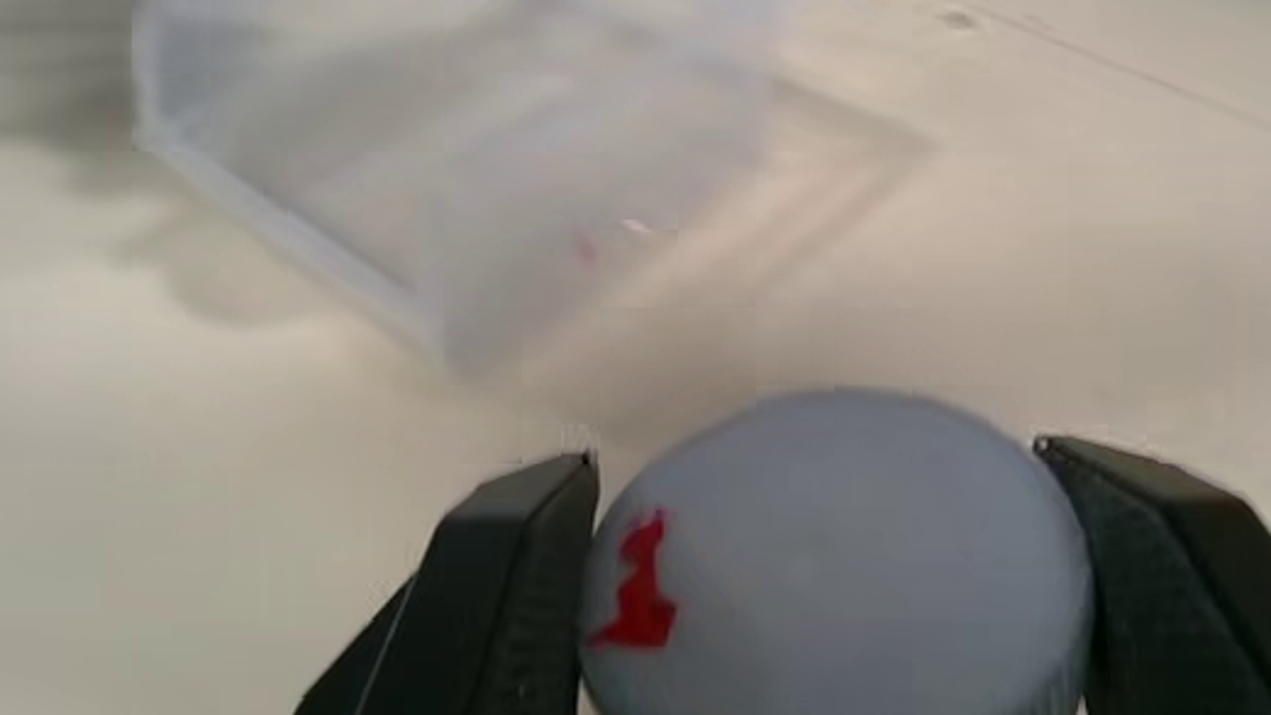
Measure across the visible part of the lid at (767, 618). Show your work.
Actual size ~ 4.3 cm
Opposite edges: (581, 618), (1091, 618)
Size in pixels = 1091 - 581 = 510 px
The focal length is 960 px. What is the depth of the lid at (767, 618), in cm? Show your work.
Distance from the camera = focal length * actual size / size in pixels = 960 * 4.3 / 510 = 8.1 cm
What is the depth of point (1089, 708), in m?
0.09
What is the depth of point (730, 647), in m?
0.08
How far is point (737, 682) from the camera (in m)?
0.08
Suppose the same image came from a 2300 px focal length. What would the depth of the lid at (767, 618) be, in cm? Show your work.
Distance from the camera = focal length * actual size / size in pixels = 2300 * 4.3 / 510 = 19.4 cm
